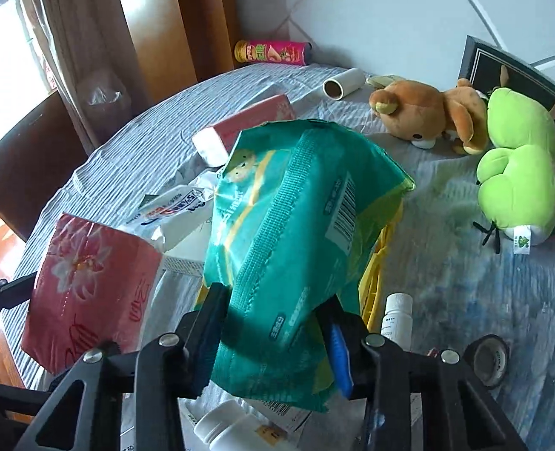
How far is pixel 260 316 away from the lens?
100 mm

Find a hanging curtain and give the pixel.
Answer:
(70,21)

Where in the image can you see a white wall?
[419,0]

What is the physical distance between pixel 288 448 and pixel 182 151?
0.408 m

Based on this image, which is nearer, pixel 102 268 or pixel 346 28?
pixel 102 268

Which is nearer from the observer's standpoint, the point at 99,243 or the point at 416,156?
the point at 99,243

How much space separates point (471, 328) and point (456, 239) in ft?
0.353

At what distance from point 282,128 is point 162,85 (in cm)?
90.8

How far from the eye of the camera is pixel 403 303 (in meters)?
0.200

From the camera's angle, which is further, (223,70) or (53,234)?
(223,70)

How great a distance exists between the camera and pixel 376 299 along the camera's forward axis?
0.712 ft

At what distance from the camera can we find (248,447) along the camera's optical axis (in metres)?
0.125

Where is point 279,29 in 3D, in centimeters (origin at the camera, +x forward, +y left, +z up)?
(58.7, -1.1, 55.1)

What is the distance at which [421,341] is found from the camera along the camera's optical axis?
0.195 metres

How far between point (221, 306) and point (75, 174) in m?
0.483

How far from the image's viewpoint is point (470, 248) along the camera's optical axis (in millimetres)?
246

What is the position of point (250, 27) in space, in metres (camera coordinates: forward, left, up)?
(0.615, 0.077, 0.588)

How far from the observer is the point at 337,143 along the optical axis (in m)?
0.112

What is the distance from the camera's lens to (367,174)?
0.117 meters
